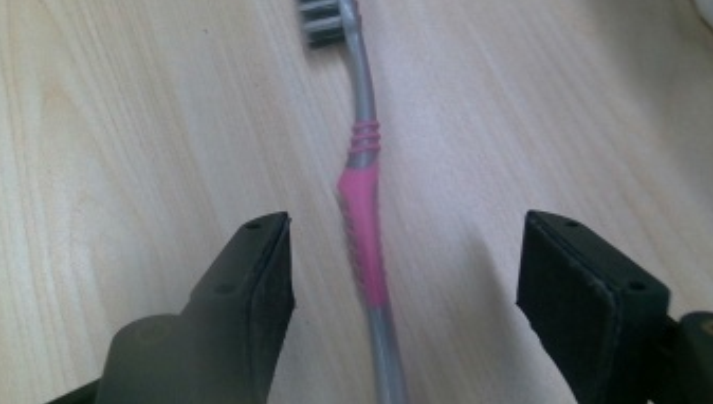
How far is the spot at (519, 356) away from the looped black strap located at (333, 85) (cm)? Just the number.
Not in view
Let me know the depth of the table located at (77, 123). Give it in cm. Just the number.
14.7
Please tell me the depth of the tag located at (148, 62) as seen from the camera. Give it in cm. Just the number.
Not in this picture
